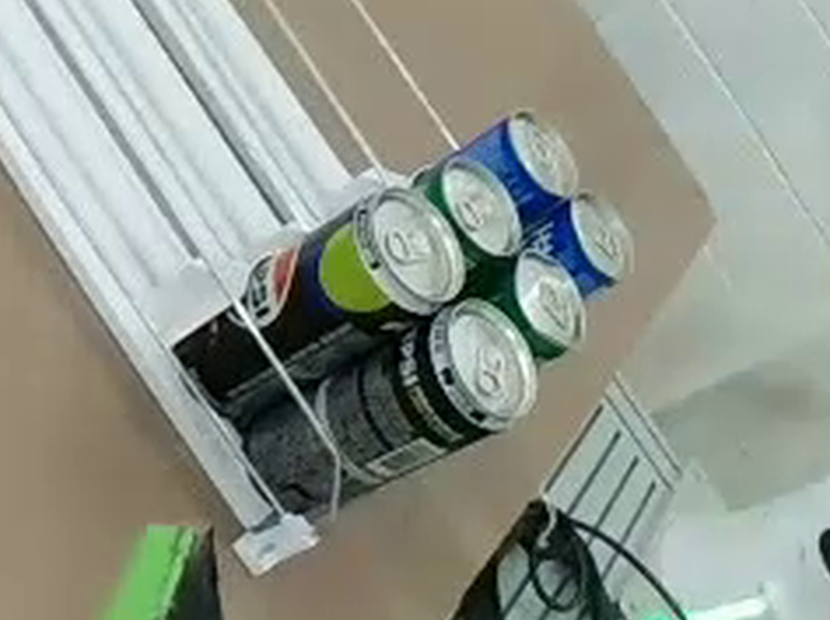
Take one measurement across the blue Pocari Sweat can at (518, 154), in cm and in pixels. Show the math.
Real span ≈ 5.1 cm
Edges: (492, 127), (562, 201)
Span in pixels = √((562 − 492)² + (201 − 127)²) = 102 px
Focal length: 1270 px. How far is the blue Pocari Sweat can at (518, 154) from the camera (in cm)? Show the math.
Depth = focal length × real span ÷ span in pixels = 1270 × 5.1 ÷ 102 = 63.5 cm
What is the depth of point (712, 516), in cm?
104.3
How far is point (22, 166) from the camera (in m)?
0.569
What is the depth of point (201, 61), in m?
0.698
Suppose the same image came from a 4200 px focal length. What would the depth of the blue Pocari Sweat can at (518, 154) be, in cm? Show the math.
Depth = focal length × real span ÷ span in pixels = 4200 × 5.1 ÷ 102 = 210.0 cm
